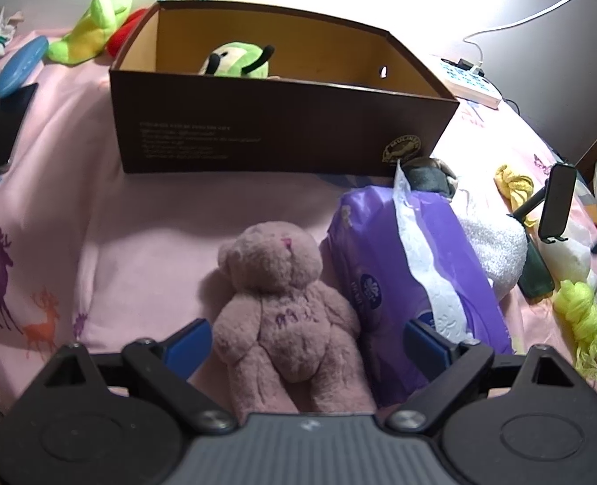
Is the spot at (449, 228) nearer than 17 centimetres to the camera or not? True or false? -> False
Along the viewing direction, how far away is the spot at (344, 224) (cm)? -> 24.9 centimetres
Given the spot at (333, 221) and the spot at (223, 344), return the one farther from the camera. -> The spot at (333, 221)
